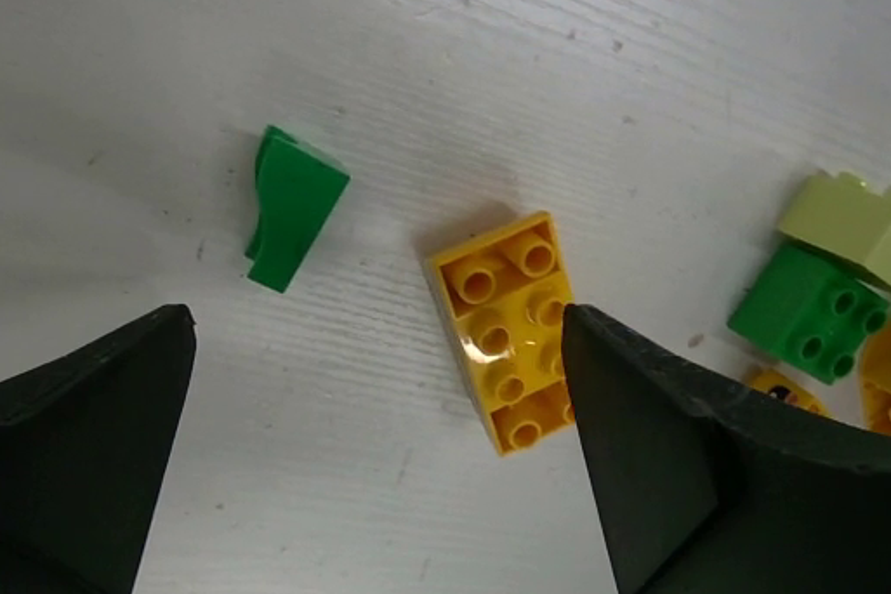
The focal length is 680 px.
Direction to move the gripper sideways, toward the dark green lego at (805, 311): right.
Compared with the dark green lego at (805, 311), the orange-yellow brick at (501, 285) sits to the left in the photo.
